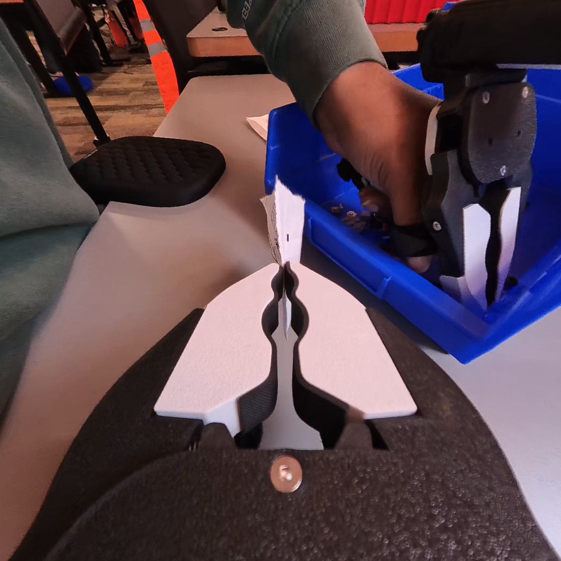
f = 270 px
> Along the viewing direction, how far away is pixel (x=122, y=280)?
24.4 centimetres
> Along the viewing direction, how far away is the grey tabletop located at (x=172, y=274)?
24.6 centimetres
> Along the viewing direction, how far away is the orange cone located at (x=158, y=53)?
177.9 centimetres
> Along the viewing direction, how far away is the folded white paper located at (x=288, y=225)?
13.6 centimetres
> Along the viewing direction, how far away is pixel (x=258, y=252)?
25.9 centimetres
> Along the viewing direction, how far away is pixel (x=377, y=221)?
26.1 centimetres
